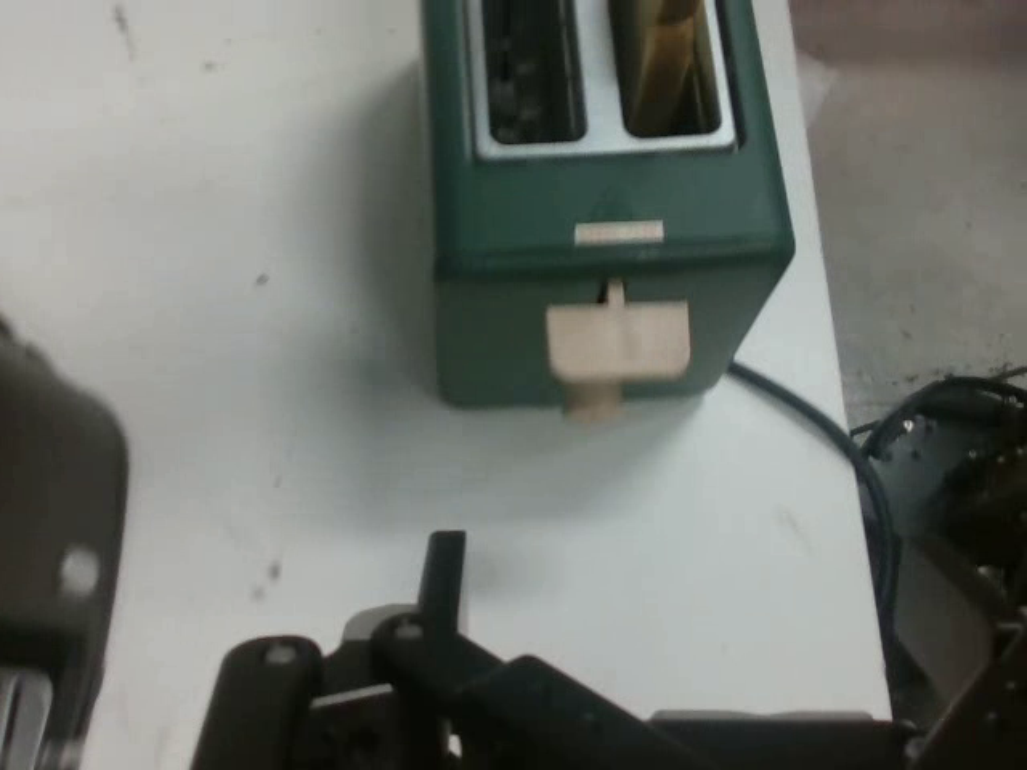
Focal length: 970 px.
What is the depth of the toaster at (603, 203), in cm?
35.4
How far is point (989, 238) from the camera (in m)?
1.218
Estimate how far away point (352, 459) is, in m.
0.479
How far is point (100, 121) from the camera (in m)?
0.539
